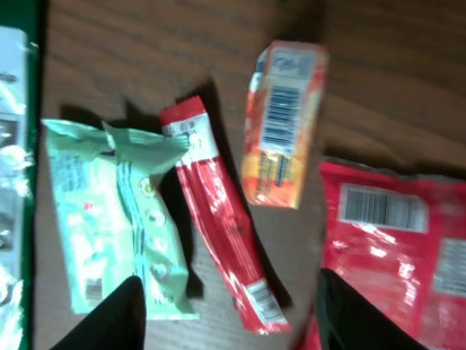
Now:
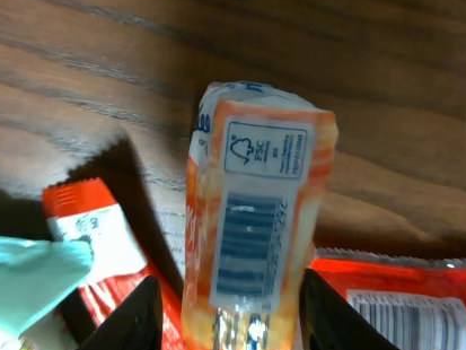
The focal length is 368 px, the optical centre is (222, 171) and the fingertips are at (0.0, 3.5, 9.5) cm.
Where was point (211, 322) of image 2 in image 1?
[258, 160]
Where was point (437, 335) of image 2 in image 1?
[400, 214]
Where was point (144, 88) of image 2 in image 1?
[227, 53]
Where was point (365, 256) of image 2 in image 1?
[356, 165]
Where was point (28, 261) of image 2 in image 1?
[153, 144]
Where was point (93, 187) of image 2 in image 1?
[193, 102]
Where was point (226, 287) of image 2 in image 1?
[267, 138]
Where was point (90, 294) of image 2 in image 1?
[183, 172]
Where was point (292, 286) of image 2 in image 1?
[304, 140]
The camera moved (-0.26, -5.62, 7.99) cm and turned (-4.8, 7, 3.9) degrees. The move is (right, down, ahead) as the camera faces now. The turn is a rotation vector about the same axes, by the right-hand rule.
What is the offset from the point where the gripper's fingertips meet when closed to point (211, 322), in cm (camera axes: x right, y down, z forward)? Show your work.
In image 1: (258, 160)
Lens distortion: small
Corrected for the turn = (258, 160) rotated by (4.8, -7, -3.9) degrees = (211, 128)
Disparity in y = 128 - 322 = -194 px
Pixels from centre = 128 - 171 = -43 px
Depth = (focal length * move down - pixels from centre * move ahead) / disparity = (368 * (-5.62) - (-43) * 7.99) / (-194) = (-2068.16 - (-343.57)) / (-194) = -1724.59 / (-194) = 8.9 cm
Right of the camera = (x - centre x) * depth / focal length = (211 - 222) * 8.9 / 368 = -0.3 cm
Down from the camera = (y - centre y) * depth / focal length = (322 - 171) * 8.9 / 368 = 3.7 cm
Offset = (right, down, depth) - fingertips = (-0.3, 3.7, 8.9) - (0.0, 3.5, 9.5) = (-0.3, 0.2, -0.6) cm
Is that point where the fingertips would close? yes
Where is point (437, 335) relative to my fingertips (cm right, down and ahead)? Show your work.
In image 1: (400, 214)
Lens distortion: small
Corrected for the turn = (400, 214) rotated by (4.8, -7, -3.9) degrees = (348, 172)
Disparity in y = 172 - 335 = -163 px
Pixels from centre = 172 - 171 = 1 px
Depth = (focal length * move down - pixels from centre * move ahead) / disparity = (368 * (-5.62) - 1 * 7.99) / (-163) = (-2068.16 - 7.99) / (-163) = -2076.15 / (-163) = 12.7 cm
Right of the camera ~ 7.5 cm
Down from the camera ~ 5.8 cm
Offset = (right, down, depth) - fingertips = (7.5, 5.8, 12.7) - (0.0, 3.5, 9.5) = (7.5, 2.3, 3.2) cm
Is that point where the fingertips would close? no
